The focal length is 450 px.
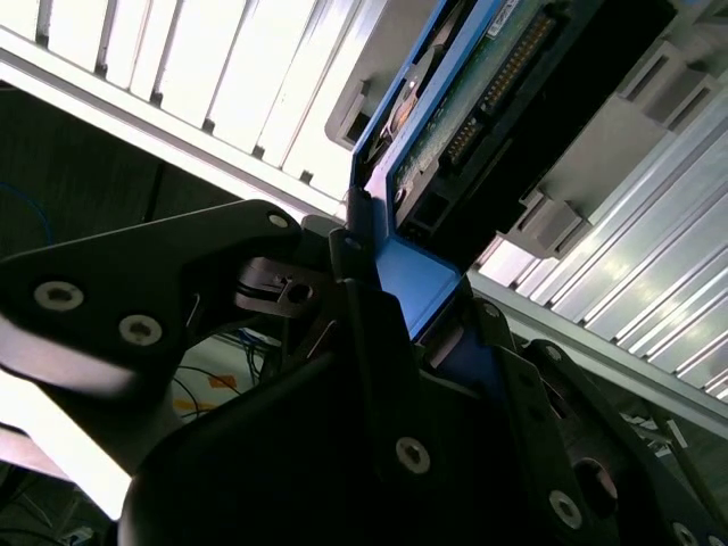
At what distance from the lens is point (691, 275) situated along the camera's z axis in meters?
0.377

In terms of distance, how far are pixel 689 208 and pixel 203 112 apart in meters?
0.376

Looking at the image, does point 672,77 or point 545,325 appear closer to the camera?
point 672,77

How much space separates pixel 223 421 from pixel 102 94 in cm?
34.1

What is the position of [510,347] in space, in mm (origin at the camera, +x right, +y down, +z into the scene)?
(37, 19, 113)

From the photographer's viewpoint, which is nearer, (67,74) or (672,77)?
(672,77)

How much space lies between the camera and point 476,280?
1.278 feet

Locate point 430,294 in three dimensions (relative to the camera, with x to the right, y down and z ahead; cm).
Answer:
(2.0, 0.7, 13.3)

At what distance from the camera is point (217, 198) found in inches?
49.66

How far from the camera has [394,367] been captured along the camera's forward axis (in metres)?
0.080

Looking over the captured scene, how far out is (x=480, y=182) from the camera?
11.6cm

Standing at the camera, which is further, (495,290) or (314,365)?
(495,290)

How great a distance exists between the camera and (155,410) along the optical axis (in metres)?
0.070

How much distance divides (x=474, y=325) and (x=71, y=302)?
9.0 cm

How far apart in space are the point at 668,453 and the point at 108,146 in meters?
2.143

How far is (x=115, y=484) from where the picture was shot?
2.45 inches

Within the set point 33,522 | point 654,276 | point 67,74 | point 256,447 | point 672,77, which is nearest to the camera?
point 256,447

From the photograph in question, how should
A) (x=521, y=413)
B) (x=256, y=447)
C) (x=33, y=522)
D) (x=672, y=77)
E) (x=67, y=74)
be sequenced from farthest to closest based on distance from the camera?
(x=33, y=522) → (x=67, y=74) → (x=672, y=77) → (x=521, y=413) → (x=256, y=447)

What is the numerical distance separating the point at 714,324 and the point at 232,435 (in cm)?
47.8

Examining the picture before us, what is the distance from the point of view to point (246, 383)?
4.678 ft

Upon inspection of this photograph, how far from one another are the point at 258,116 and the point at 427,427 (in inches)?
11.83

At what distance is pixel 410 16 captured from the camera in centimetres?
27.9

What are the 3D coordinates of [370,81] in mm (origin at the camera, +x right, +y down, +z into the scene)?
(5, -127, 301)
